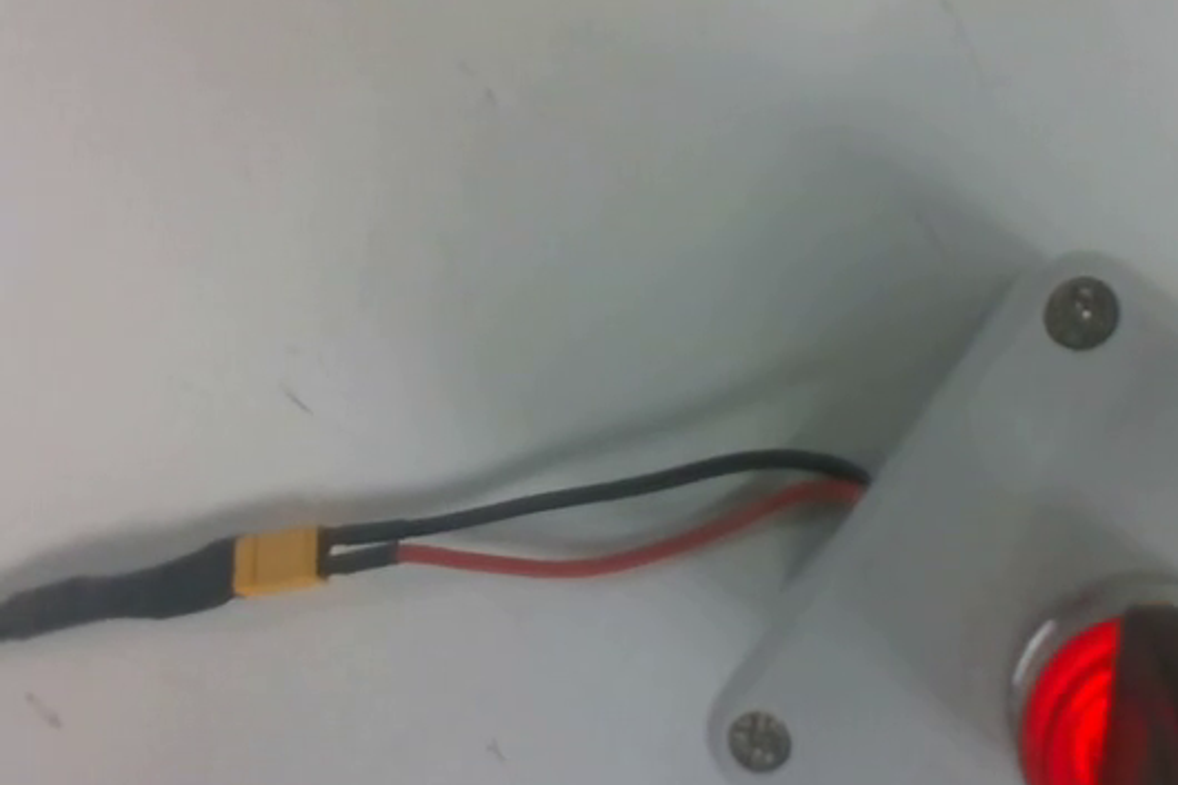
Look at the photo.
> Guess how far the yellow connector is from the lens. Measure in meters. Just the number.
0.224
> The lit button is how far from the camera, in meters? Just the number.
0.127
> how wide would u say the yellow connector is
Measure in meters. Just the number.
0.010
